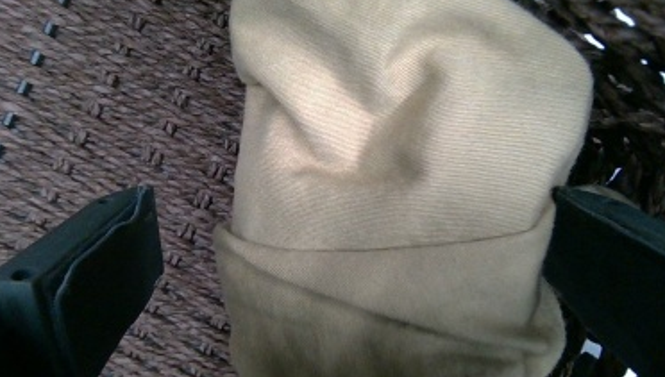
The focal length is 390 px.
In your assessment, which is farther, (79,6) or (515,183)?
(79,6)

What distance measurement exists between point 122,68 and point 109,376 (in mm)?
125

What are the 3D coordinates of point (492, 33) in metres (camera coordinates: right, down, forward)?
(0.028, -0.027, 0.069)

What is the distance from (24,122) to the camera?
14.0 cm

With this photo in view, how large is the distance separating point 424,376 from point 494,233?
0.03 m

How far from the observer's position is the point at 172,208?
0.496 ft

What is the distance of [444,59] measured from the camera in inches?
2.65

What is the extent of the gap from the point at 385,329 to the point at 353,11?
0.06 metres

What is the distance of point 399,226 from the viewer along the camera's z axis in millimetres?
68

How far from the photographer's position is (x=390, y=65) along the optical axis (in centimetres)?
6.7

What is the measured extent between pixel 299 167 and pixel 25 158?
131 millimetres

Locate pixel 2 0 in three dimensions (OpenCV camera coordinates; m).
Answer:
(-0.116, -0.066, 0.132)

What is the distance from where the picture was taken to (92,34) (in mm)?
138

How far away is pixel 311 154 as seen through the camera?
0.233 feet

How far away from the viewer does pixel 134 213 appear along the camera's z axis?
79mm

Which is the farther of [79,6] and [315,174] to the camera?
[79,6]

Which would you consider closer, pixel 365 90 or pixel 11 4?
pixel 365 90

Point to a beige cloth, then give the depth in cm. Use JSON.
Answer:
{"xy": [397, 201], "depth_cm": 6.8}
